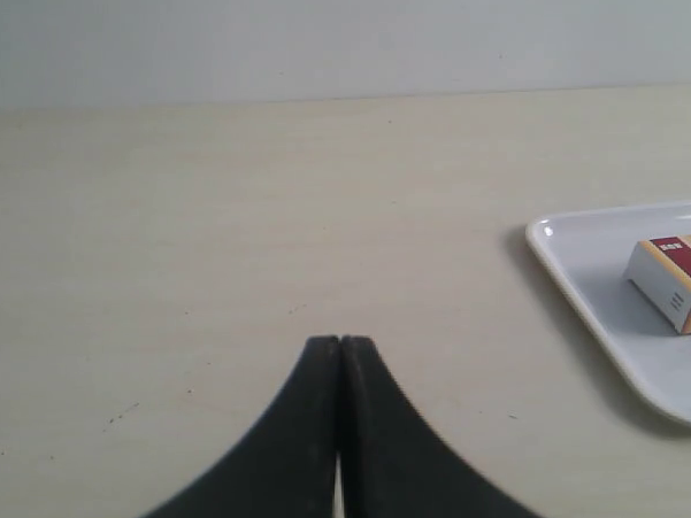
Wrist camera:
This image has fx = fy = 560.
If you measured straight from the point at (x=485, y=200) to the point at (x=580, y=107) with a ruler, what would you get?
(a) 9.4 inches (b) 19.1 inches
a
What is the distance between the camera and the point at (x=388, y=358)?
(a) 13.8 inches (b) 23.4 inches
a
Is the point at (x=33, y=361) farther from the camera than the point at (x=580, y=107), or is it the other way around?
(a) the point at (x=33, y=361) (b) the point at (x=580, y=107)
b
